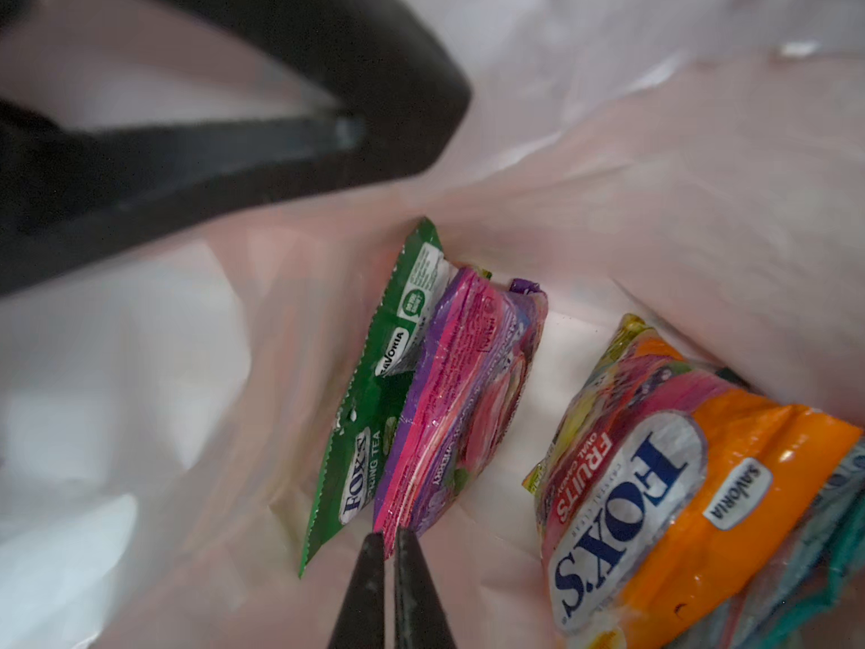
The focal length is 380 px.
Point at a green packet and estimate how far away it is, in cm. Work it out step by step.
Location: (369, 413)
Opposite edges: (323, 543), (436, 230)
Size in pixels = sqrt((436 - 323)^2 + (543 - 230)^2) = 333 px
True size ≈ 12.7 cm
Distance = focal length * true size / size in pixels = 380 * 12.7 / 333 = 14.5 cm
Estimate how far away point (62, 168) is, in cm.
4.9
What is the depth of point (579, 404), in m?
0.208
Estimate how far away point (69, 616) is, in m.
0.079
